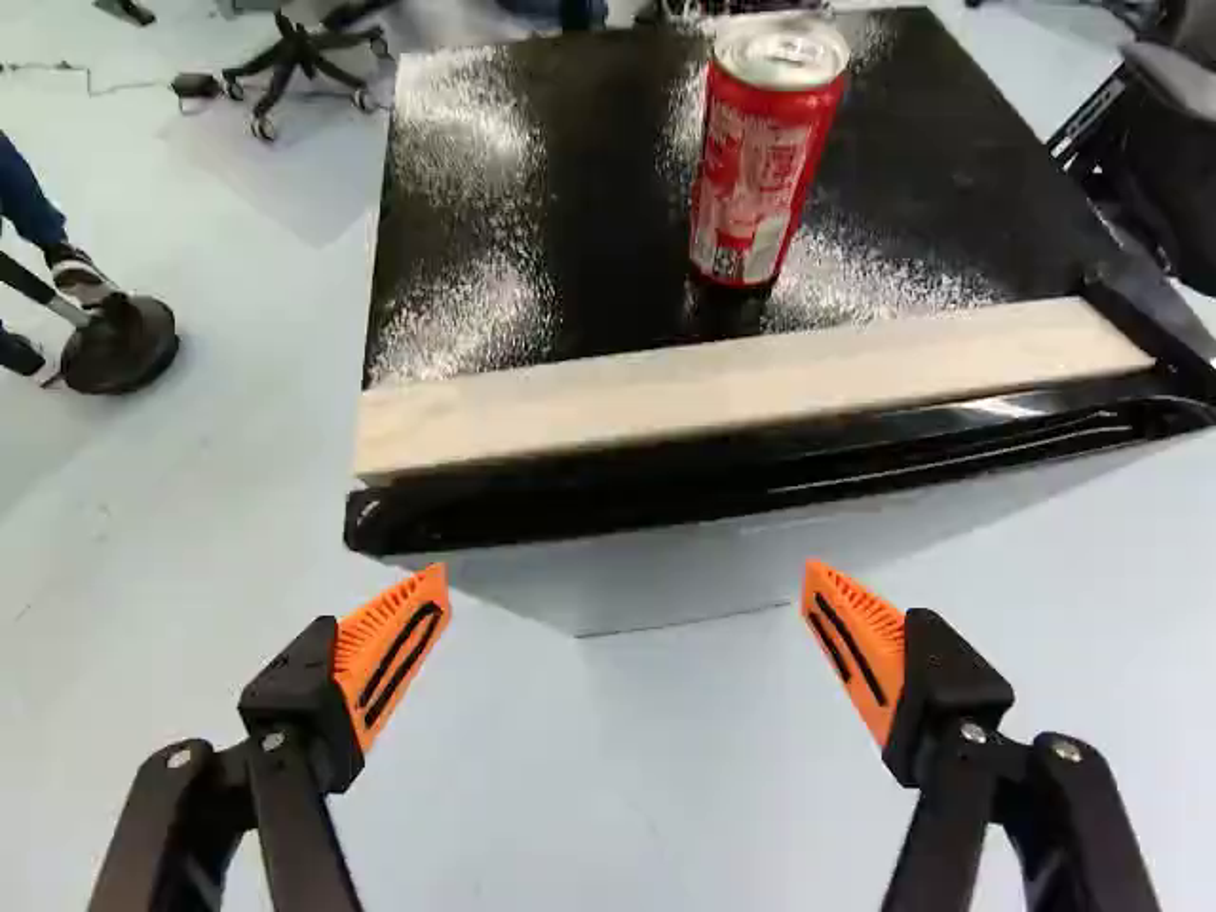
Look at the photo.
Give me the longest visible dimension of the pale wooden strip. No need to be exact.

42 centimetres

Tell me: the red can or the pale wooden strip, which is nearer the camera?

The red can

